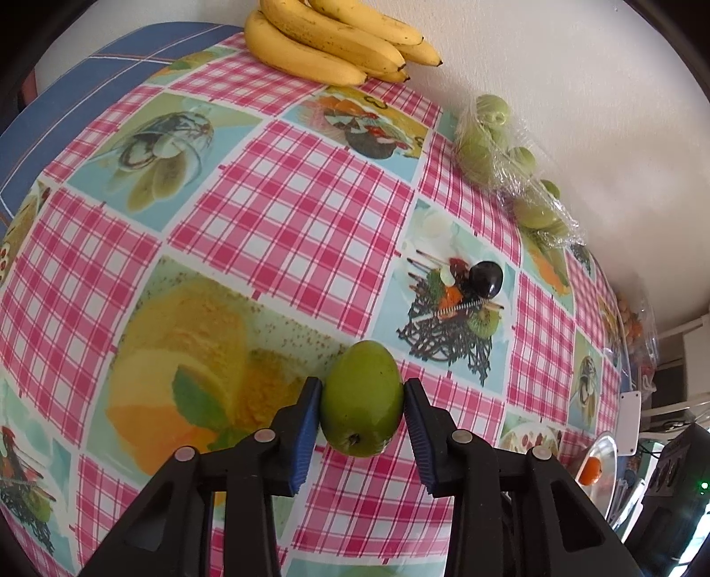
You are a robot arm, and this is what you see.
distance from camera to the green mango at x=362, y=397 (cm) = 10
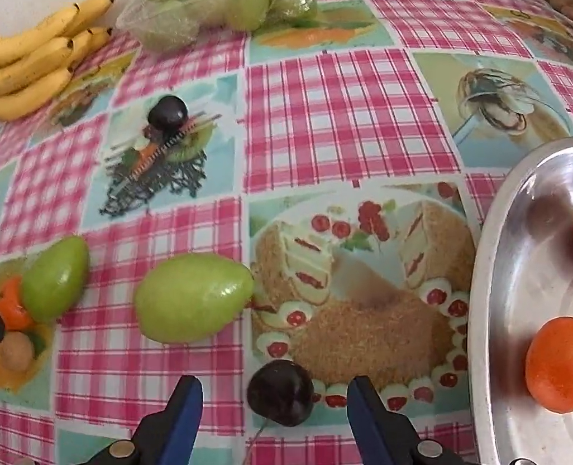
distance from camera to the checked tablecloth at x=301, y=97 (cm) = 22
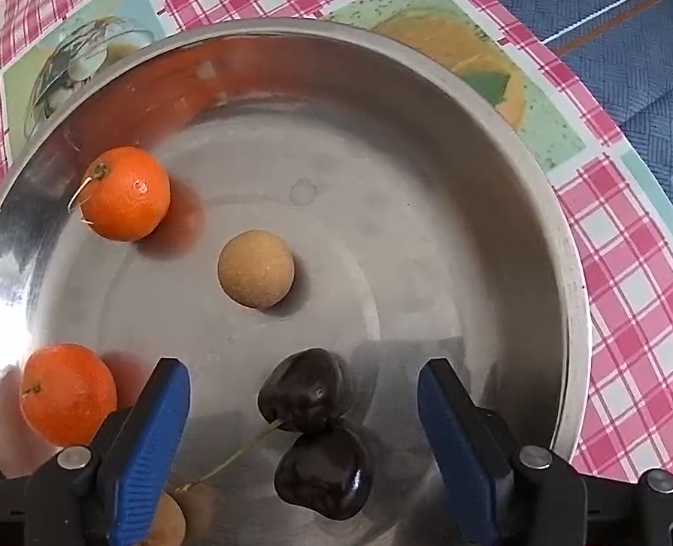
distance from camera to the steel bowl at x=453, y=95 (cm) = 13
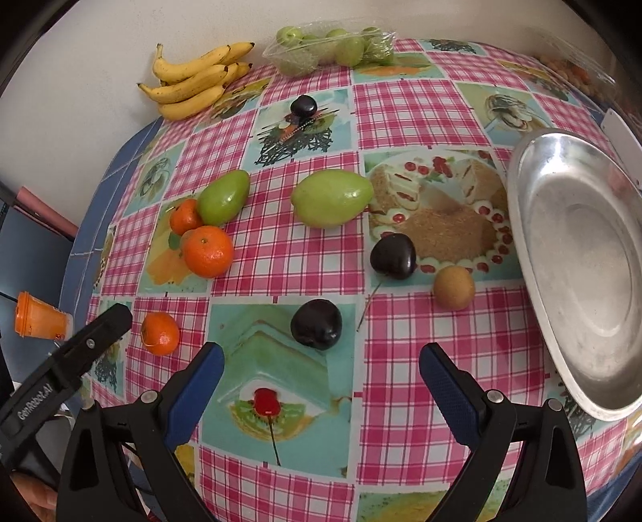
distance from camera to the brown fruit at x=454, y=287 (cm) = 12
